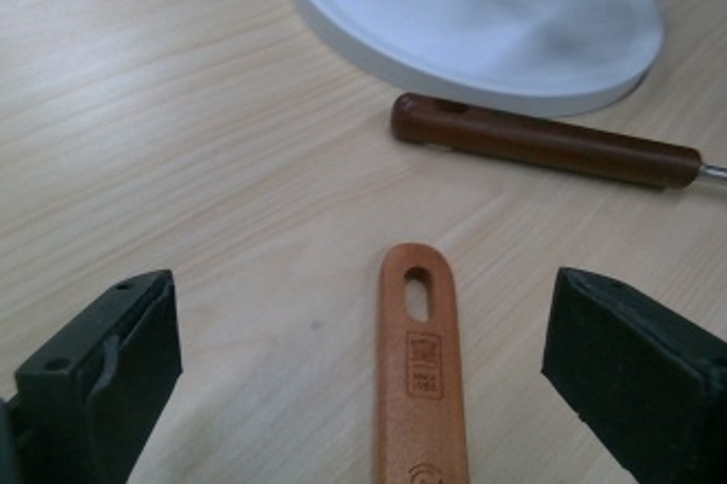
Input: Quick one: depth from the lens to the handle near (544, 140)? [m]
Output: 0.193 m
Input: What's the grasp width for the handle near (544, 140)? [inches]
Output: 0.7 in
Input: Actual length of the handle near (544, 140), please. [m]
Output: 0.129 m
